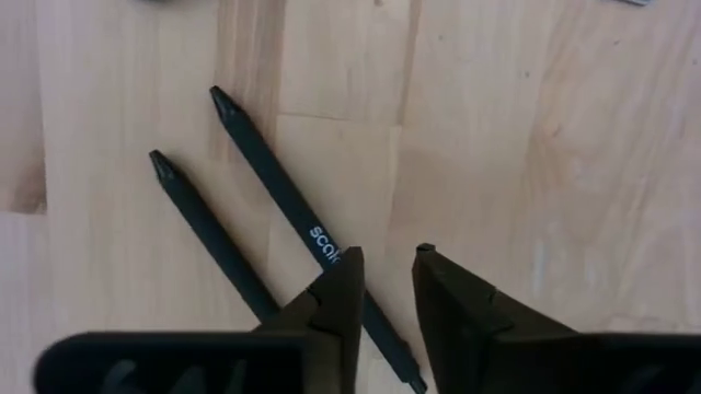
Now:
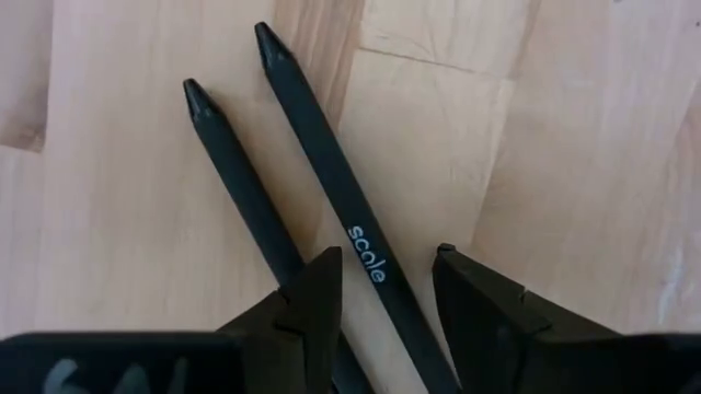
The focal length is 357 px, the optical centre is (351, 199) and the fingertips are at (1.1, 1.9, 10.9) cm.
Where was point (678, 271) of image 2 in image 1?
[542, 256]
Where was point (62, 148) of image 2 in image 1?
[62, 211]
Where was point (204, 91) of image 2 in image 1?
[166, 159]
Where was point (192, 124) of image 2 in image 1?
[160, 185]
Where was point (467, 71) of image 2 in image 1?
[363, 123]
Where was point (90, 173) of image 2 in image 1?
[85, 227]
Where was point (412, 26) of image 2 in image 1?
[318, 93]
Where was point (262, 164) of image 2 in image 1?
[218, 209]
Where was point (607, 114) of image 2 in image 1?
[471, 144]
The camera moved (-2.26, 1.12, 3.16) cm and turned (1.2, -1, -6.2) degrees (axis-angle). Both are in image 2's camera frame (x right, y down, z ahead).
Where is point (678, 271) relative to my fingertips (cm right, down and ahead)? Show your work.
Match in image 1: (542, 256)
Lens distortion: small
Corrected for the turn = (542, 256) rotated by (-1.2, 1, 6.2) degrees = (543, 285)
Disparity in x = 543 - 678 = -135 px
Pixels from centre = 543 - 351 = 192 px
Depth = (focal length × move right - pixels from centre × move ahead) / disparity = (357 × (-2.26) - 192 × 3.16) / (-135) = (-806.82 - 606.72) / (-135) = -1413.54 / (-135) = 10.5 cm
Right of the camera ≈ 9.8 cm
Down from the camera ≈ 2.1 cm
Offset = (right, down, depth) - fingertips = (9.8, 2.1, 10.5) - (1.1, 1.9, 10.9) = (8.7, 0.2, -0.4) cm
Between the fingers? no
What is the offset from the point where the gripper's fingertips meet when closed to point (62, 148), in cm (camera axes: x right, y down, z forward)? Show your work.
Match in image 1: (62, 211)
Lens distortion: small
Corrected for the turn = (62, 211) rotated by (-1.2, 1, 6.2) degrees = (72, 188)
Disparity in y = 188 - 148 = 40 px
Pixels from centre = 188 - 199 = -11 px
Depth = (focal length × move down - pixels from centre × move ahead) / disparity = (357 × 1.12 - (-11) × 3.16) / 40 = (399.84 - (-34.76)) / 40 = 434.6 / 40 = 10.9 cm
Right of the camera = (x - centre x) × depth / focal length = (62 - 351) × 10.9 / 357 = -8.8 cm
Down from the camera = (y - centre y) × depth / focal length = (148 - 199) × 10.9 / 357 = -1.6 cm
Offset = (right, down, depth) - fingertips = (-8.8, -1.6, 10.9) - (1.1, 1.9, 10.9) = (-9.9, -3.5, 0.0) cm
Between the fingers? no
